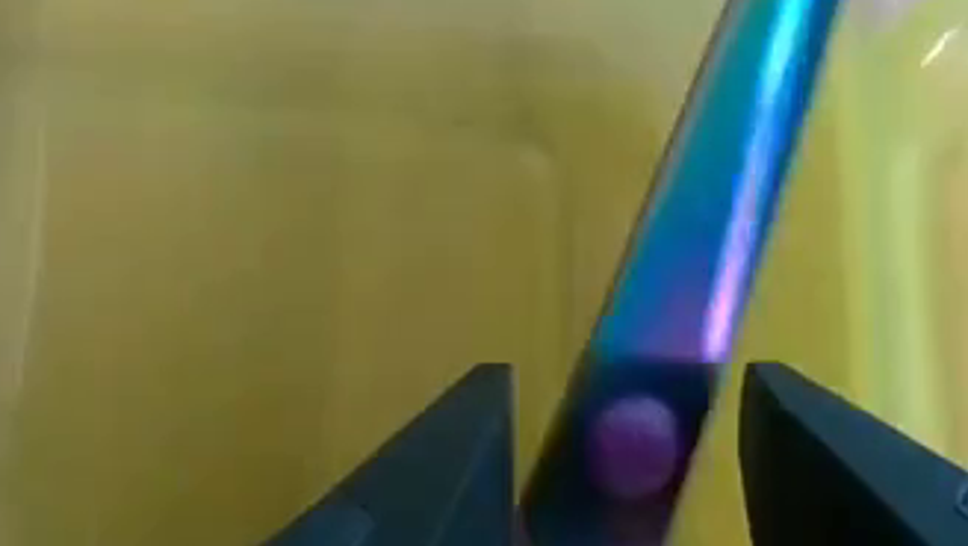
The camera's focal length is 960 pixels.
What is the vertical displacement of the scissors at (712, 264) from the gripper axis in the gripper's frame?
up 1.7 cm
